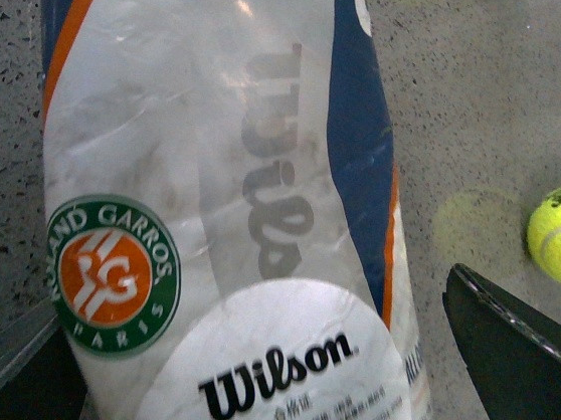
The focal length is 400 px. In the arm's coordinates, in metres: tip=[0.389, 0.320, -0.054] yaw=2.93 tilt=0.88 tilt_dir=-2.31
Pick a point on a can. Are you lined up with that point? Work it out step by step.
Can: at (220, 169)
Spot straight below the gripper: (271, 273)
Gap right in the image ≈ -0.027 m
Gap up in the image ≈ 0.019 m
Image right, in the arm's axes = (cos(yaw), sin(yaw)) = (cos(2.93), sin(2.93)) = (-0.978, 0.210)
Image up, in the arm's axes = (-sin(yaw), cos(yaw)) = (-0.210, -0.978)
Move = gap right × image right + gap up × image up = -0.027 × (-0.978, 0.210) + 0.019 × (-0.210, -0.978) = (0.022, -0.024) m
New position = tip + move = (0.389, 0.320) + (0.022, -0.024) = (0.411, 0.296) m
Distance to move = √(0.022² + (-0.024)²) = 0.033 m
Lined up (within 0.02 m)? 0.033 ≥ 0.02, so no
